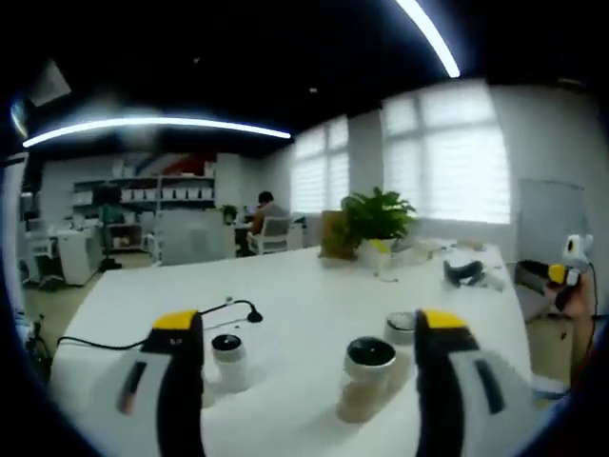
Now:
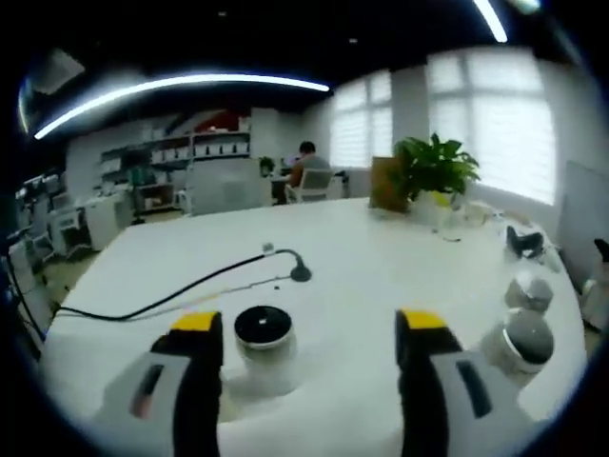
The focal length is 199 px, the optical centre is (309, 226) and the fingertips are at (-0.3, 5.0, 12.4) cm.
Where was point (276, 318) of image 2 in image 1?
[234, 339]
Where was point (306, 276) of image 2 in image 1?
[259, 319]
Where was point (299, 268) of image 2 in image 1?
[253, 313]
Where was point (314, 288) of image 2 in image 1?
[265, 327]
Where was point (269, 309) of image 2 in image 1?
[231, 336]
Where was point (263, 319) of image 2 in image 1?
[226, 340]
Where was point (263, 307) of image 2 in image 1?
[226, 335]
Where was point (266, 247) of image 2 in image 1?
[228, 298]
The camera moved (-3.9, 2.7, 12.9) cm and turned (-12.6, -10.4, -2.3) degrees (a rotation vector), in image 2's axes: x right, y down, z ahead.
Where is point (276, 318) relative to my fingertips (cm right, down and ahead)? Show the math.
Match in image 1: (234, 339)
Lens distortion: too large to triangulate
Estimated depth ≈ 13.3 cm
Right of the camera ≈ -2.5 cm
Down from the camera ≈ 6.8 cm
Offset = (right, down, depth) − fingertips = (-2.5, 6.8, 13.3) − (-0.3, 5.0, 12.4) = (-2.2, 1.8, 0.9) cm
Would closing now pinch that exact spot? maybe
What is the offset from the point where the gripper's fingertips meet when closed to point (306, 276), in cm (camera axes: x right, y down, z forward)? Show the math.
Match in image 1: (259, 319)
Lens distortion: too large to triangulate
Estimated depth ≈ 34.2 cm
Right of the camera ≈ -0.5 cm
Down from the camera ≈ 8.9 cm
Offset = (right, down, depth) − fingertips = (-0.5, 8.9, 34.2) − (-0.3, 5.0, 12.4) = (-0.2, 3.9, 21.8) cm
Would closing now pinch that exact spot? no
